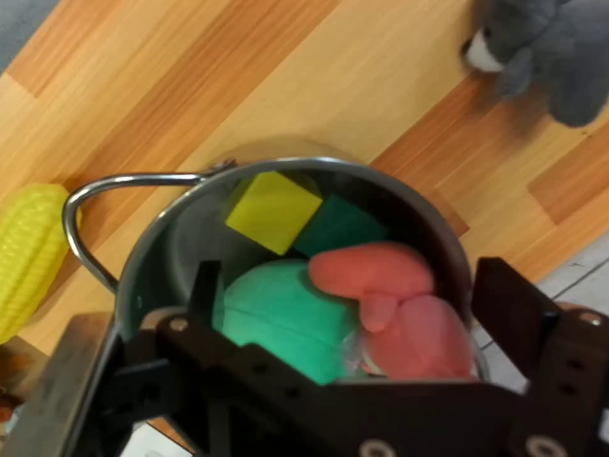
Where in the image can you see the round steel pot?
(187, 241)

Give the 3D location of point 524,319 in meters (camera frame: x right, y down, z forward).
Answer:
(0.060, 0.025, 0.131)

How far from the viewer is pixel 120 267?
0.751 ft

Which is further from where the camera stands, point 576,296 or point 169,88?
point 576,296

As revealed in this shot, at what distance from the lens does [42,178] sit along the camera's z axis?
207 mm

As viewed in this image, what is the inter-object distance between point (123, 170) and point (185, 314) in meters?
0.118

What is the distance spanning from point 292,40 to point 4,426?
1.210 feet

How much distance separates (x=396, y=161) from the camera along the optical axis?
22.3cm

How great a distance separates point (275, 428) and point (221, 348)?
25 millimetres

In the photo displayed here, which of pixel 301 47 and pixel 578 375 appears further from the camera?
pixel 301 47

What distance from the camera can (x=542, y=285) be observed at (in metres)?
0.258

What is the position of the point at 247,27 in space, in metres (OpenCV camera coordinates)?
(-0.024, -0.084, 0.194)

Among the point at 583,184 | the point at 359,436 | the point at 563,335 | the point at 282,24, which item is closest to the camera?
the point at 359,436

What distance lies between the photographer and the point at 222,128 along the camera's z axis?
0.209 meters

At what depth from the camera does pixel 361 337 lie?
178 mm

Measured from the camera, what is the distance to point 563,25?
0.169m

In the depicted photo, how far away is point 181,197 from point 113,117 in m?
0.074

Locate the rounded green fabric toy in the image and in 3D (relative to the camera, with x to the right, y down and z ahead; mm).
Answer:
(282, 317), at (-9, 34, 179)

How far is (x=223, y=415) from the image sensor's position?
0.095 meters

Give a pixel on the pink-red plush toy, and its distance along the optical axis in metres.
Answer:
[415,324], 0.166 metres
